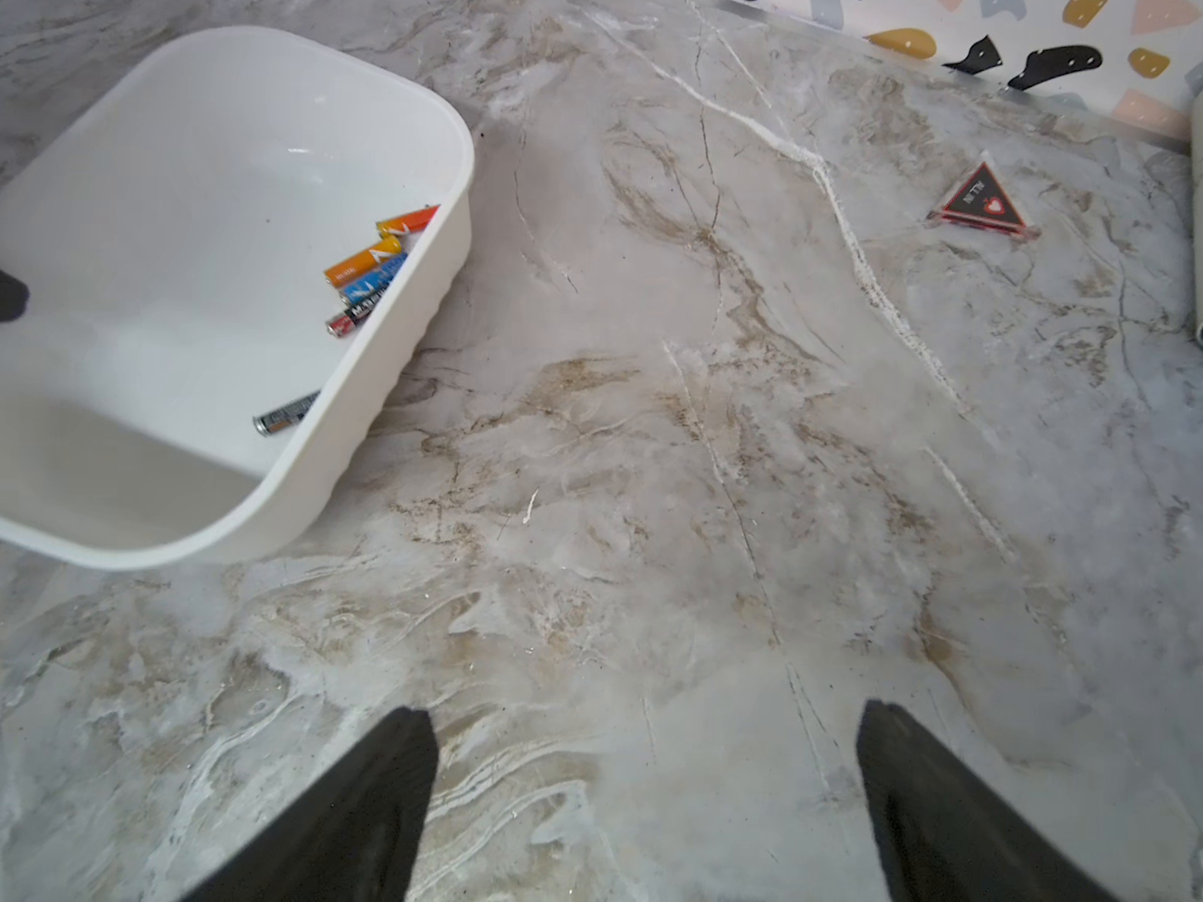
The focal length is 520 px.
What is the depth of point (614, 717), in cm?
24.4
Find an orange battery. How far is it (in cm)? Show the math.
Pixel: (364, 261)
Edges: (329, 281), (399, 242)
Size in the image = √((399 − 329)² + (281 − 242)²) = 80 px
True size ≈ 4.5 cm
Distance from the camera = focal length × true size / size in the image = 520 × 4.5 / 80 = 29.2 cm
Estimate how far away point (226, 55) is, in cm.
29.4
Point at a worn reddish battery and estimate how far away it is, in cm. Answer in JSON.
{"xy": [333, 326], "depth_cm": 29.8}
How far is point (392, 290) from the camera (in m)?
0.235
